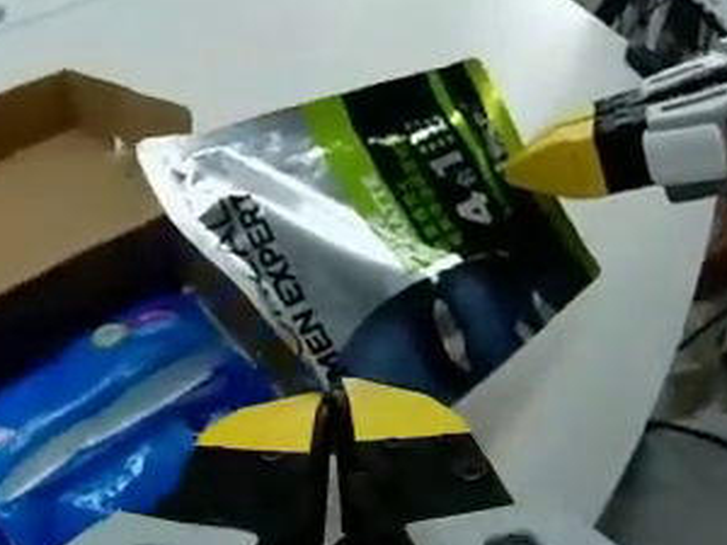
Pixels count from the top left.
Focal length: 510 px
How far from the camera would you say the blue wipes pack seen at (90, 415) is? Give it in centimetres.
~17.2 centimetres
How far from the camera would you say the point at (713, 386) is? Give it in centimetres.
~114.3 centimetres
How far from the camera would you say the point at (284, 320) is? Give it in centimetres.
~14.9 centimetres
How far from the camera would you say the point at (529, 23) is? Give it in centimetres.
~54.8 centimetres
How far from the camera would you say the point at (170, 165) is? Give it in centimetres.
~14.6 centimetres
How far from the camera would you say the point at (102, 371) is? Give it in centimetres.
~18.2 centimetres
